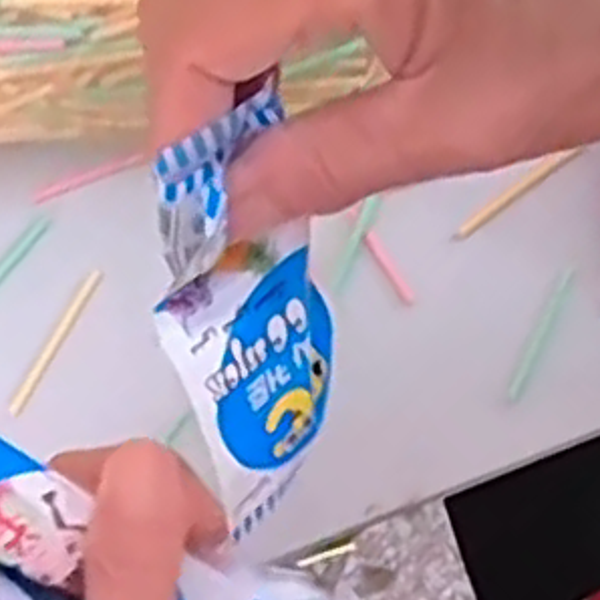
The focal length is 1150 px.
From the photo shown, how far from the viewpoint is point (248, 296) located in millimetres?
247

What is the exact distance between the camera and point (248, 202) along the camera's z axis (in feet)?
0.80

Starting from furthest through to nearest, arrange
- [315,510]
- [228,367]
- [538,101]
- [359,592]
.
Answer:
1. [359,592]
2. [315,510]
3. [228,367]
4. [538,101]

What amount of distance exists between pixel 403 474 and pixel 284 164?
0.673ft

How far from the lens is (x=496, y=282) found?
1.412 feet

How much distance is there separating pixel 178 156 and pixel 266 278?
3.5 centimetres

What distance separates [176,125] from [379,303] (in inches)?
8.32

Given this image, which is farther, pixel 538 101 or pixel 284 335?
pixel 284 335

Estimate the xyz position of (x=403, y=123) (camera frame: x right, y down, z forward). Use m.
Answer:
(0.020, -0.034, 0.227)

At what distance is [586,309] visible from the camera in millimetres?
432

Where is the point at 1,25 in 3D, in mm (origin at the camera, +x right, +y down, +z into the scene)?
(-100, -92, 391)

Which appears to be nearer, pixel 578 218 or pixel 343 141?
pixel 343 141

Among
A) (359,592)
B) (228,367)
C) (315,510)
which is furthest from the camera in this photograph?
(359,592)

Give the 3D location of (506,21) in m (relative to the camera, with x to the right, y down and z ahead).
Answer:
(0.037, -0.050, 0.211)

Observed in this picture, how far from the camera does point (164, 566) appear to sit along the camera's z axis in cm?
25.1

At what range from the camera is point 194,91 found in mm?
222

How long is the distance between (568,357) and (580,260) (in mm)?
36

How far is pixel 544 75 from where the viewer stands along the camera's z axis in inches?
8.55

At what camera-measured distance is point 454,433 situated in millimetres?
424

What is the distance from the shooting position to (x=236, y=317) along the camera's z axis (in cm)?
24.6

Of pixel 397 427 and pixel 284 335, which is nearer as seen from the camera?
pixel 284 335

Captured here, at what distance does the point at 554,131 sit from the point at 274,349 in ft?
0.25
